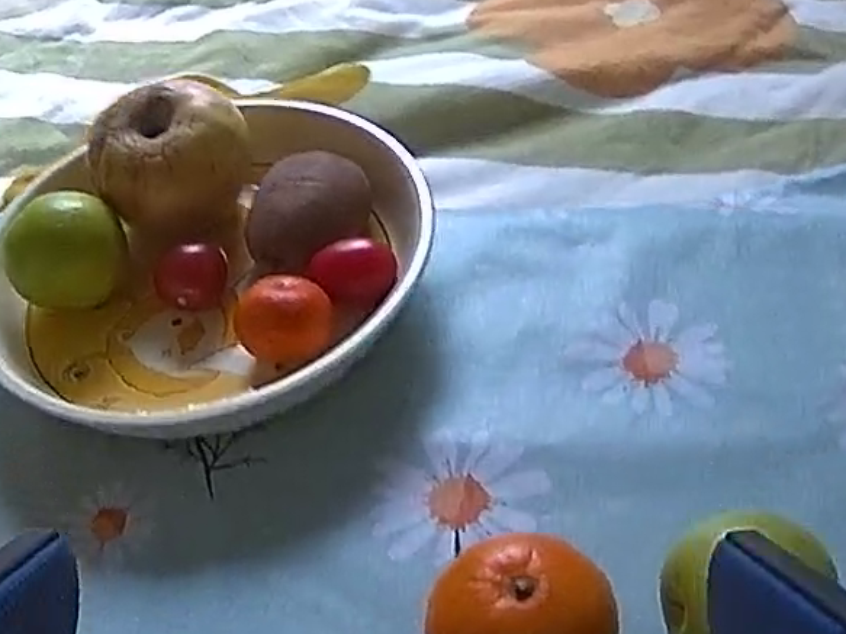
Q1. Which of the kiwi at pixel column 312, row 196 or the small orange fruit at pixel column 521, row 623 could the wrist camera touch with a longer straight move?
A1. the kiwi

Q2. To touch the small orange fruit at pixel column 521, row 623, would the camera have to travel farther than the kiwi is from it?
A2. no

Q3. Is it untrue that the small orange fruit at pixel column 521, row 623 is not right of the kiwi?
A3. yes

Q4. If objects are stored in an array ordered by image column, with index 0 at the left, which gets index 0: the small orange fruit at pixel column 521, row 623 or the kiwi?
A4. the kiwi

